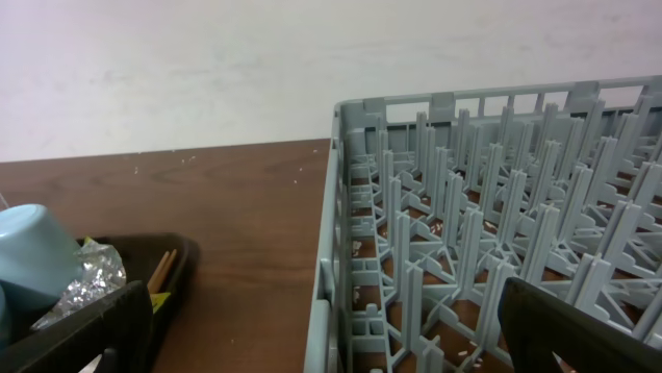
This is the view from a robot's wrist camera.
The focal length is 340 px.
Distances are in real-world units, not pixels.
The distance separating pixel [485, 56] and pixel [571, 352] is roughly 22.1 in.
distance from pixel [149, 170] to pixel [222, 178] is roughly 6.1 in
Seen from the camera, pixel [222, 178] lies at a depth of 20.6 in.
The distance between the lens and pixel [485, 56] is 21.1 in.
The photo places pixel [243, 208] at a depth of 17.5 in.
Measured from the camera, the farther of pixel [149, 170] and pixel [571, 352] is pixel [149, 170].
